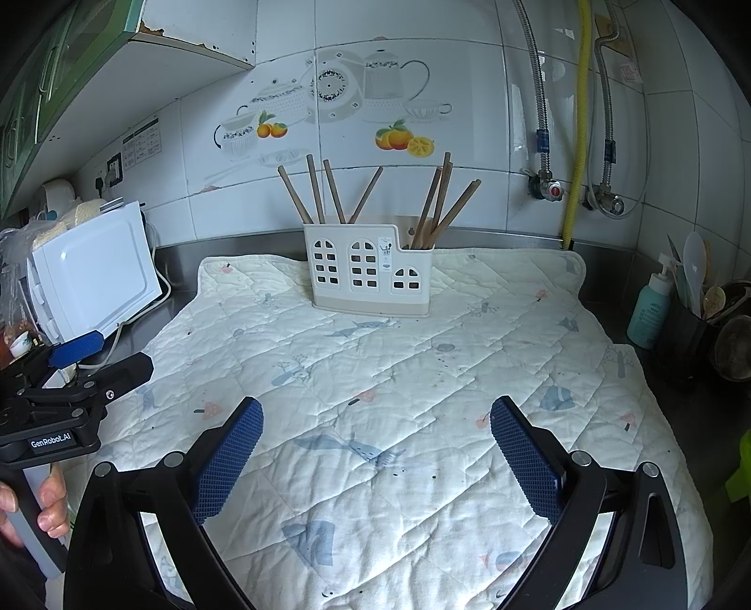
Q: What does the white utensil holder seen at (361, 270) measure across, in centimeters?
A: 18.7
